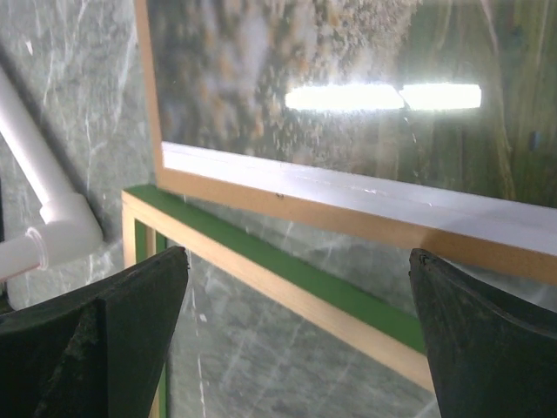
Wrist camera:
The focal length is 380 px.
[request] Is the distance from the camera to pixel <5, 23> smaller than the distance from the camera to pixel <513, 167>?
[reply] nope
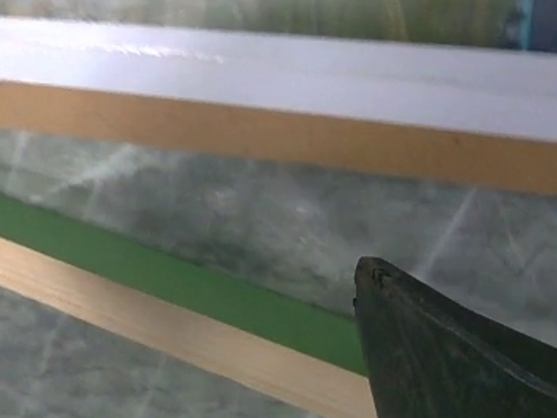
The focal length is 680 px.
[request] Is the distance from the camera to pixel <192, 267> smaller than the distance from the camera to pixel <341, 33>?
[reply] nope
